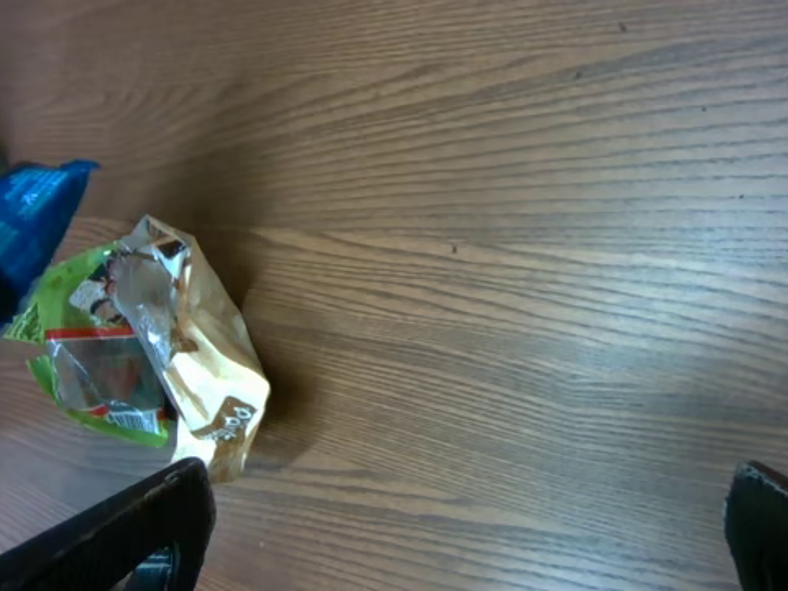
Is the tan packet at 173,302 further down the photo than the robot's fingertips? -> no
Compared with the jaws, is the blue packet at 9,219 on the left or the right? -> left
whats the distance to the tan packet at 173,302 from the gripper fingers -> 341mm
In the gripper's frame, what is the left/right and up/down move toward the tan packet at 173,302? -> left 205mm and down 88mm
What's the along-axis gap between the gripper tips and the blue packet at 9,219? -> 210mm
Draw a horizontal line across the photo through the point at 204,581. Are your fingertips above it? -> yes
